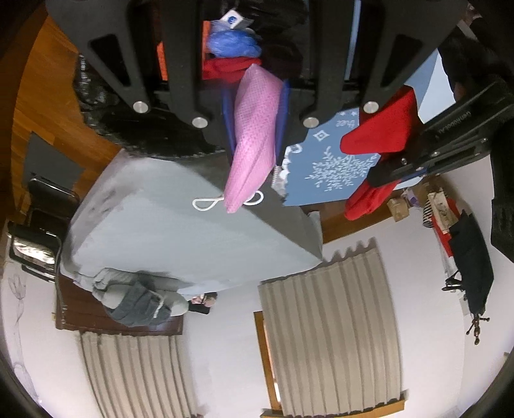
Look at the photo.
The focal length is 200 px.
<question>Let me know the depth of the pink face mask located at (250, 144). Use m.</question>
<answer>0.10</answer>
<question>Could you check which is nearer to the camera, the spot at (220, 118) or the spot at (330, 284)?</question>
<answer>spot at (220, 118)</answer>
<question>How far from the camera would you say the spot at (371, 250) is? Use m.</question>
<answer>1.88</answer>
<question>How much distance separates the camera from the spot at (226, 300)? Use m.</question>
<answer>2.68</answer>
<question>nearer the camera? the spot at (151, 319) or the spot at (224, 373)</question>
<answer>spot at (151, 319)</answer>
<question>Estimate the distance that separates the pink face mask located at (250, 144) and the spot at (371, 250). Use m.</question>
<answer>2.27</answer>
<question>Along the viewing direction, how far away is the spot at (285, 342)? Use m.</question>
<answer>1.95</answer>
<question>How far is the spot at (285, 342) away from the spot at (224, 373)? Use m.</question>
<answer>1.26</answer>
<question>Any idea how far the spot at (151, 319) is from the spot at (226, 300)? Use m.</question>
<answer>1.72</answer>
